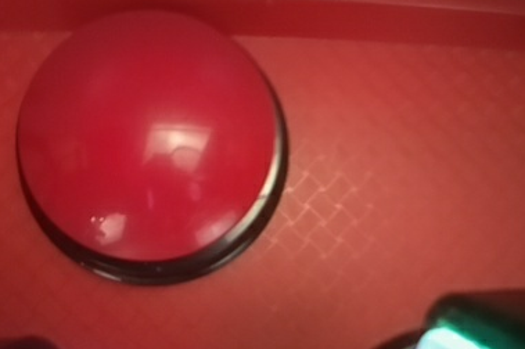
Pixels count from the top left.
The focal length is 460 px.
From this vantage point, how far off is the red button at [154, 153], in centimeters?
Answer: Roughly 11.9 centimeters
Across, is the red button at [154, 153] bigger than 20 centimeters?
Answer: No
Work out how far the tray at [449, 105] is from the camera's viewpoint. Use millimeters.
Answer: Roughly 170 millimeters
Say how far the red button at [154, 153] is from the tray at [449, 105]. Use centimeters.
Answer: Roughly 11.4 centimeters
